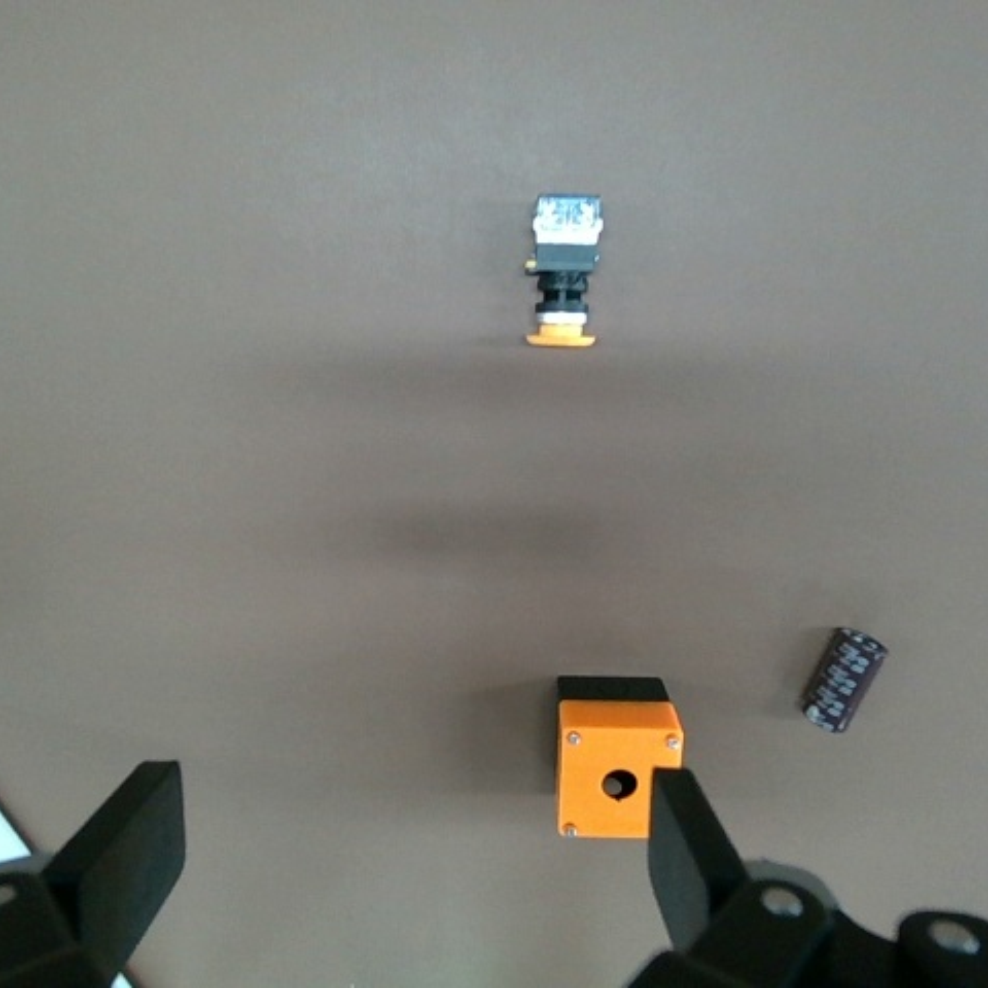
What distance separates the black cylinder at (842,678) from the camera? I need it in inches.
About 19.7 in from the camera.
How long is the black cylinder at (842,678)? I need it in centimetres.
6.5 cm end to end.
